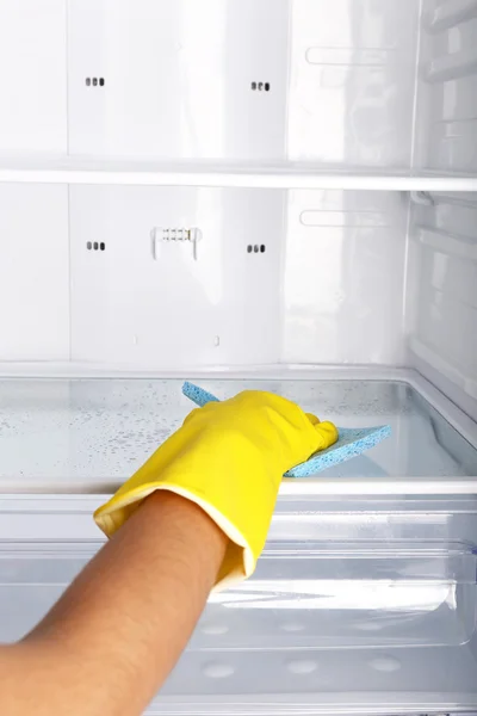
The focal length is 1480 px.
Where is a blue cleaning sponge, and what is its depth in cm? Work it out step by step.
Pixel: (323, 458)
Edge pixels: (183, 392), (373, 446)
Apparent size = √((373 - 183)² + (446 - 392)²) = 198 px
Physical size ≈ 17.8 cm
Depth = focal length × physical size / apparent size = 1480 × 17.8 / 198 = 133.1 cm
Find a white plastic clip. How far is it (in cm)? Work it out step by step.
Pixel: (174, 238)
Edge pixels: (150, 240), (200, 238)
Apparent size = √((200 - 150)² + (240 - 238)²) = 50 px
Physical size ≈ 5.8 cm
Depth = focal length × physical size / apparent size = 1480 × 5.8 / 50 = 171.7 cm
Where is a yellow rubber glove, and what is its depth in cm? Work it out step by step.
Pixel: (228, 469)
Edge pixels: (109, 536), (316, 419)
Apparent size = √((316 - 109)² + (536 - 419)²) = 238 px
Physical size ≈ 18.1 cm
Depth = focal length × physical size / apparent size = 1480 × 18.1 / 238 = 112.6 cm
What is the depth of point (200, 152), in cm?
167.3
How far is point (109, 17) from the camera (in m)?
1.644
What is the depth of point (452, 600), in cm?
152.2
